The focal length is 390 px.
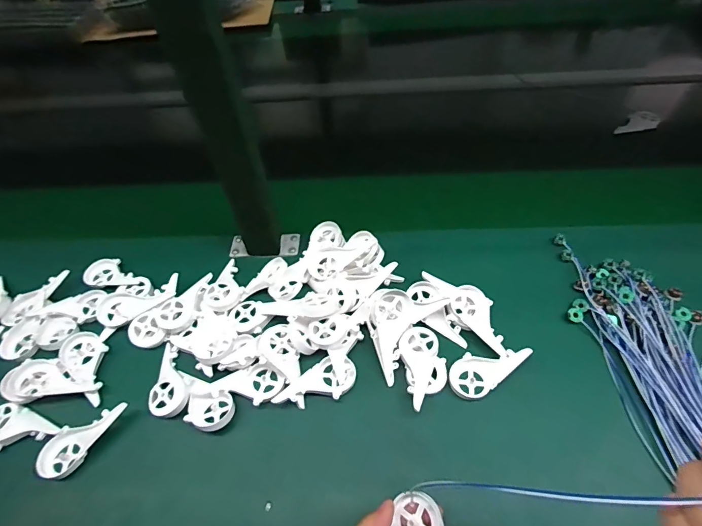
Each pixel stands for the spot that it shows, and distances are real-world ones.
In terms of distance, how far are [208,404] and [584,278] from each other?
18.97 inches

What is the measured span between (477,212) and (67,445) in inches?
30.14

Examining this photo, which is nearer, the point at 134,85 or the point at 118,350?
the point at 118,350

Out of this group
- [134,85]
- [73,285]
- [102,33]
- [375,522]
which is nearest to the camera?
[375,522]

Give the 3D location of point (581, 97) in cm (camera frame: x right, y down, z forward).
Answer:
(65.3, -46.9, 111.3)

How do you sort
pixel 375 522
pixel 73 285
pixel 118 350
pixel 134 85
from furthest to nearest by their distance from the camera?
pixel 134 85, pixel 73 285, pixel 118 350, pixel 375 522

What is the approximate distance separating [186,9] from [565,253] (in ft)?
1.706

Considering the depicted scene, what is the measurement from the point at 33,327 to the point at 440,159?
4.068 ft

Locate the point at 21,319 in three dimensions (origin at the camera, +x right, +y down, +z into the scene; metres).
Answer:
(-0.427, 0.073, 0.509)

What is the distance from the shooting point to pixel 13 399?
0.434 metres

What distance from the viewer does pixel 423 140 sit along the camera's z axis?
139.7cm

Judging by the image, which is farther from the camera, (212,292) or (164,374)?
(212,292)

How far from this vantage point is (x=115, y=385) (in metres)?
0.456

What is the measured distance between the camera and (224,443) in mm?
410

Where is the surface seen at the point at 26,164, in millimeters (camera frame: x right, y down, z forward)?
(-1202, -364, 1456)

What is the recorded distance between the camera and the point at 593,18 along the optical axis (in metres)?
1.152

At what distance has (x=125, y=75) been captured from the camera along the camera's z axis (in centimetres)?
128.9

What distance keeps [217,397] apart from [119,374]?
0.130 m

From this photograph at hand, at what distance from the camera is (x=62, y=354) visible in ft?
1.530

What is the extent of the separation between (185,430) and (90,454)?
10.1 centimetres

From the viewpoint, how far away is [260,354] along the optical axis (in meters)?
0.441

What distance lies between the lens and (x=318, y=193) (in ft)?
2.601

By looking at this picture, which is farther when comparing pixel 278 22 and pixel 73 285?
pixel 278 22
